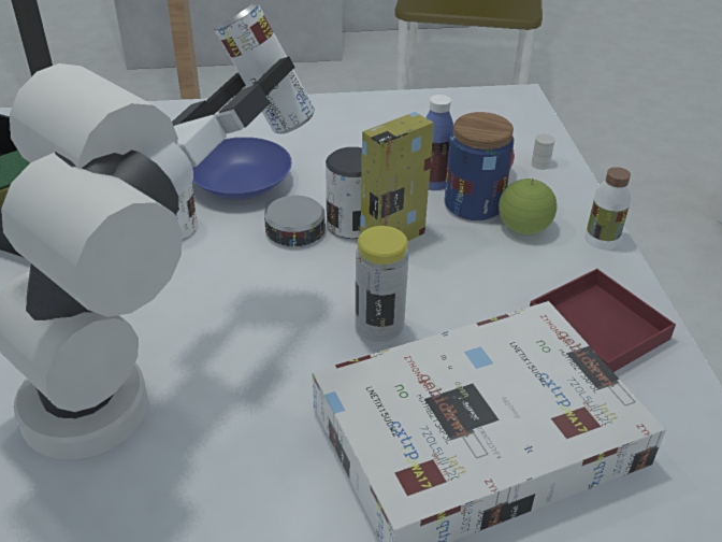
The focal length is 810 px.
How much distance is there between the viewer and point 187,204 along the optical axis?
1.097m

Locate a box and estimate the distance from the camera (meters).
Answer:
(396, 174), 1.040 meters

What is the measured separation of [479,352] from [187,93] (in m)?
1.767

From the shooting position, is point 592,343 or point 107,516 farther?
point 592,343

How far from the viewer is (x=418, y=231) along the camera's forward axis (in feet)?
3.715

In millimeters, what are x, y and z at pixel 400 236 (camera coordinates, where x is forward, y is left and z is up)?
(915, -44, 40)

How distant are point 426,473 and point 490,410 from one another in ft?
0.346

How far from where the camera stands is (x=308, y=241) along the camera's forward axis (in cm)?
111.1

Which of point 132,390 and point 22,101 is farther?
point 132,390

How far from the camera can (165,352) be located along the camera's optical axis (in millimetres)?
957

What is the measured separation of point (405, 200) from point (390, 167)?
69mm

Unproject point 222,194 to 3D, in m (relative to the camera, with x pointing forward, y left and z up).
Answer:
(1.160, 0.200, 0.111)

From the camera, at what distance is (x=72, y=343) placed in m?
0.749

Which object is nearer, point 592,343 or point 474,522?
point 474,522

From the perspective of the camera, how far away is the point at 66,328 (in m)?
0.750

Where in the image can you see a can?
(344, 191)

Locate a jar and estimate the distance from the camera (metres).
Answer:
[478,165], 1.104 metres

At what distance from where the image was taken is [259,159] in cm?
126.9

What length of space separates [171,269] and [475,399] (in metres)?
0.341

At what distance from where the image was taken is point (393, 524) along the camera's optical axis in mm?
718
